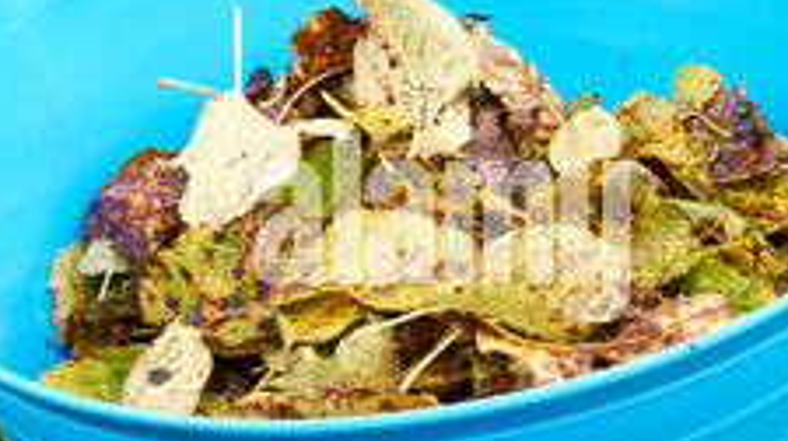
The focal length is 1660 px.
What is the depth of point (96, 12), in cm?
74.0
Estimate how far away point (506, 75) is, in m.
0.734
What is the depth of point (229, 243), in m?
0.680
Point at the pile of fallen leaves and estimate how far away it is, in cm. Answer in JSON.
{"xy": [436, 225], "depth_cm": 64.2}
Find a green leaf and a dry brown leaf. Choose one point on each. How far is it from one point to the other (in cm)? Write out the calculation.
Green leaf: pixel (96, 372), depth ~ 65.3 cm
Dry brown leaf: pixel (418, 57), depth ~ 71.0 cm
Gap in the image plane ~ 18.2 cm
Depth gap = 71.0 - 65.3 = 5.7 cm
Total distance = sqrt(gap in the image plane**2 + depth gap**2) = sqrt(18.2**2 + 5.7**2) = 19.1 cm
